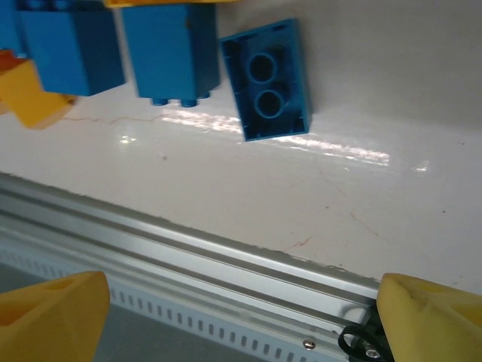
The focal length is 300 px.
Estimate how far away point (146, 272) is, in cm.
27.2
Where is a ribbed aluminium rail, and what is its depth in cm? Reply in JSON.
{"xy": [188, 256], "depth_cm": 24.3}
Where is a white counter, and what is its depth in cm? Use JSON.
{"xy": [316, 188], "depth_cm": 17.3}
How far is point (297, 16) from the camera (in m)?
0.133
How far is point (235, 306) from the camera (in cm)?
25.4
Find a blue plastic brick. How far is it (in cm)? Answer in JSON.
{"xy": [267, 83], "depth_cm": 13.5}
